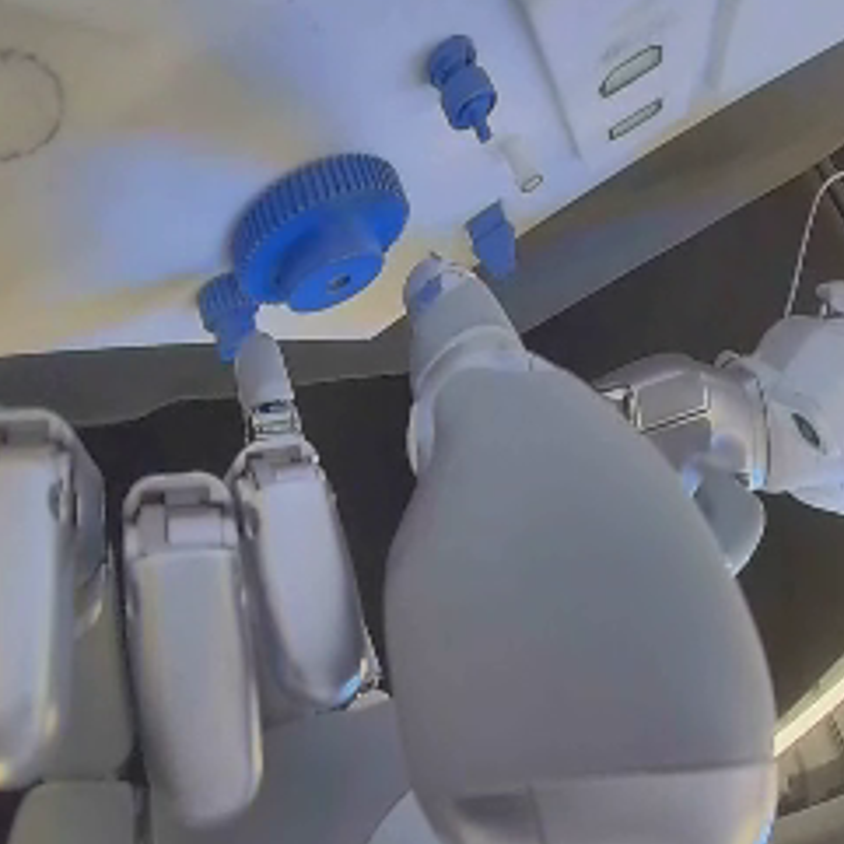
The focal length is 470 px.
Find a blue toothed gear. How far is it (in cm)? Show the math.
Position in the image: (313, 236)
Edges: (240, 275), (403, 194)
Span in the image = √((403 − 240)² + (275 − 194)²) = 182 px
Real span ≈ 5.5 cm
Depth = focal length × real span ÷ span in the image = 470 × 5.5 ÷ 182 = 14.2 cm
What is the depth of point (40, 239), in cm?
9.4
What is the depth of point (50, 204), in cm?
8.7
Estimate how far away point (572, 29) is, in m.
0.10
